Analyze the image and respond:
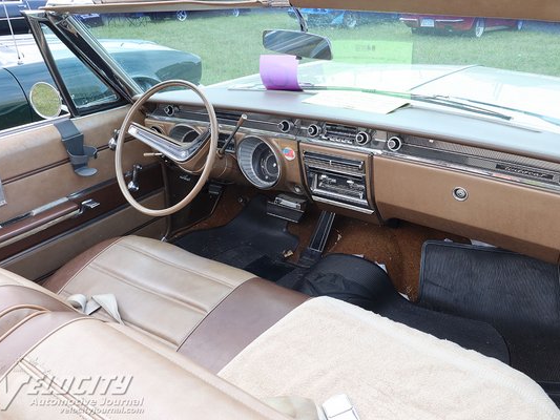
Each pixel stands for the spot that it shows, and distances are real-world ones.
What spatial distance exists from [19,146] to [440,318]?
6.75 ft

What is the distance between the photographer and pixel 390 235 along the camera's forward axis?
9.08ft

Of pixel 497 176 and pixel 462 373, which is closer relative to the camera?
pixel 462 373

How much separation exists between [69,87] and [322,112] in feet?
4.36

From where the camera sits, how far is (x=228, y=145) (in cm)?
262

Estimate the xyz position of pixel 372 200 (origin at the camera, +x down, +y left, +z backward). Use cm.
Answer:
(-5, -42, -238)

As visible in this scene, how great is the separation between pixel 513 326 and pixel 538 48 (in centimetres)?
118

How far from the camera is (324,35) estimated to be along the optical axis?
2.49 metres

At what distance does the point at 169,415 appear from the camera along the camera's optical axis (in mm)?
748

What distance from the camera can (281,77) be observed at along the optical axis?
8.70 ft

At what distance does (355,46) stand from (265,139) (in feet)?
2.02

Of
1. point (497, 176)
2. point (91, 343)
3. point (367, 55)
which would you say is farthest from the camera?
point (367, 55)

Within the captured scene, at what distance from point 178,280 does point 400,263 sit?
1.26 m

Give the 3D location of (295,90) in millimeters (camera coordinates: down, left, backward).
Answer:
(-611, -81, -2665)

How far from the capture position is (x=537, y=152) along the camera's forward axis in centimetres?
175

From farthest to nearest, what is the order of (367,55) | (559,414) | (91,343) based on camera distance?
(367,55)
(559,414)
(91,343)

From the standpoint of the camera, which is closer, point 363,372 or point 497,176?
point 363,372

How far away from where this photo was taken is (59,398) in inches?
31.3

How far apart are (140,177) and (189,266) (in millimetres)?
1056

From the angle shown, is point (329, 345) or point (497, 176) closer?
point (329, 345)

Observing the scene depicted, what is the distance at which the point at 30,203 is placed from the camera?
2395 mm

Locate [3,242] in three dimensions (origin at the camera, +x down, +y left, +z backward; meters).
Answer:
(0.14, 1.20, -2.28)

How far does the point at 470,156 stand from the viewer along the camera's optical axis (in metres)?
1.94
